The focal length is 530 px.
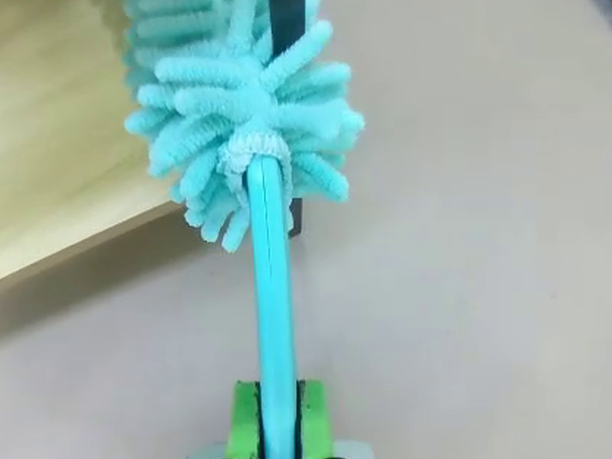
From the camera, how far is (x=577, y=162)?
408 millimetres

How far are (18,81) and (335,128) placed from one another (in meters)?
0.222

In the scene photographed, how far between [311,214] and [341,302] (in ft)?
0.235

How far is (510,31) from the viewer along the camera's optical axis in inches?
17.33

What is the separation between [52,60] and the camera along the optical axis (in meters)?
0.277

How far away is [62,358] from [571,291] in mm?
412

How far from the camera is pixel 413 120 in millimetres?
425

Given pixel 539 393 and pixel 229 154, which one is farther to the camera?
pixel 539 393

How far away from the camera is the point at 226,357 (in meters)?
0.389

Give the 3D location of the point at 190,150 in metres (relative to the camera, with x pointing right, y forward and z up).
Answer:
(-0.033, 0.153, 0.023)

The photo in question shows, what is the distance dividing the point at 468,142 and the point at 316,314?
0.603 ft

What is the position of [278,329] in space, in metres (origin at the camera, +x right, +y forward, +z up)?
(-0.007, 0.131, -0.025)

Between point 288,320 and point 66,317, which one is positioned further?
point 66,317

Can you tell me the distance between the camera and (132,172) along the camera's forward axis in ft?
0.834

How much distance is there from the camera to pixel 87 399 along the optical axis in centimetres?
38.6

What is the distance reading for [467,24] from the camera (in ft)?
1.457

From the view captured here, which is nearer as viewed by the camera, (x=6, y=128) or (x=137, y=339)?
(x=6, y=128)
